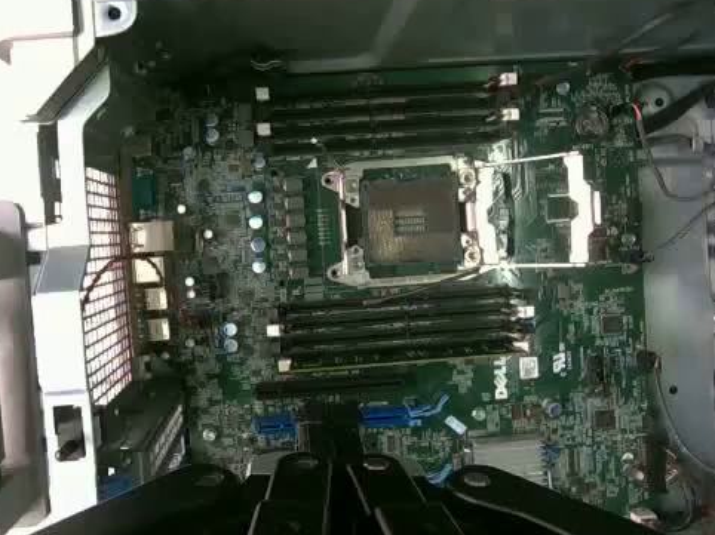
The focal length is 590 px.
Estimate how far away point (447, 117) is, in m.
0.352
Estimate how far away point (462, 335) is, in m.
0.355
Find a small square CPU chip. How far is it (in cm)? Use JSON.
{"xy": [411, 217], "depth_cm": 35.4}
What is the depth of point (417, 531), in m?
0.083
